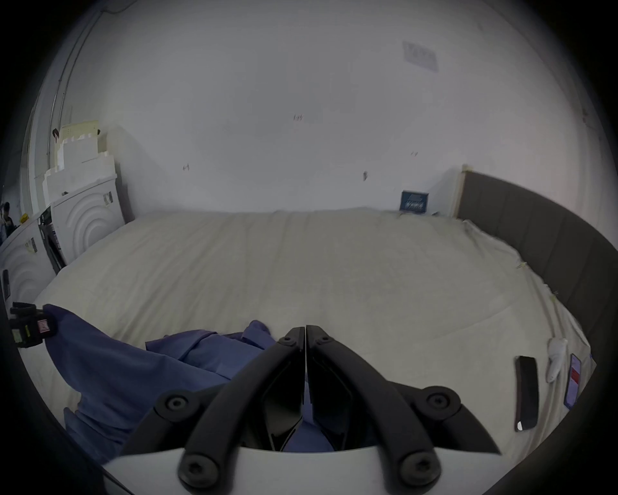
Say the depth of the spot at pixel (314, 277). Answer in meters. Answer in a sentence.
The spot at pixel (314, 277) lies at roughly 0.400 m from the camera.
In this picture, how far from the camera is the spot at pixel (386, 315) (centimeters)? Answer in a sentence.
From where the picture was taken, the spot at pixel (386, 315) is about 30.3 cm away.
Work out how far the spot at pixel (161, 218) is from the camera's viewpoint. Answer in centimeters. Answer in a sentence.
Relative to the camera, the spot at pixel (161, 218) sits at a depth of 79.1 cm.
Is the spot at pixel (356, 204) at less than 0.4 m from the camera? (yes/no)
No.
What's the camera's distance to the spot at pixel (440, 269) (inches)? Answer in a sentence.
In this image, the depth of the spot at pixel (440, 269) is roughly 16.0 in.
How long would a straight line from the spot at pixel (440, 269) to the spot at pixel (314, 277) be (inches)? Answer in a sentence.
The real-world distance between the spot at pixel (440, 269) and the spot at pixel (314, 277) is approximately 13.3 in.
